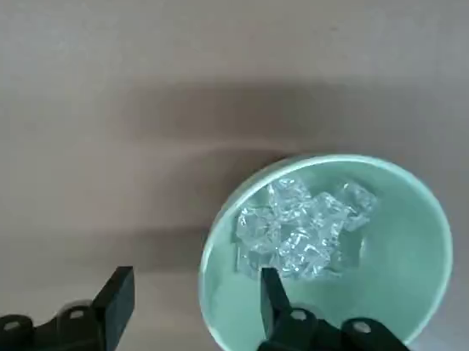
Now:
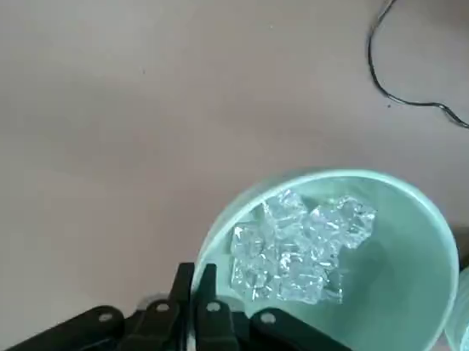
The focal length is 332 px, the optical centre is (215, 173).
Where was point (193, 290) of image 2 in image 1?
on the gripper
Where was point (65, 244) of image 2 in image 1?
out of view
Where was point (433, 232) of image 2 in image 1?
moved
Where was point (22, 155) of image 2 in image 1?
[22, 259]
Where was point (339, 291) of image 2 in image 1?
moved
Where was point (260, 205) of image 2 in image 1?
moved
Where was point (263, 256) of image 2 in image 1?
moved
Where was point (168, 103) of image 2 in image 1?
[312, 41]
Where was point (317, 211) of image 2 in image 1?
moved
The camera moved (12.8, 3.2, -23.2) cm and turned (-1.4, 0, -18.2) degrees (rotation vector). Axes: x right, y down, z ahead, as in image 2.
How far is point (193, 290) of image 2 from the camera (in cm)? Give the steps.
In image 1: it moves with the camera, so can't triangulate
Estimated depth ~ 12.9 cm
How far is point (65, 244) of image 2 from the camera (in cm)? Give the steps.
In image 1: out of view, so can't triangulate
Estimated depth ~ 46.2 cm
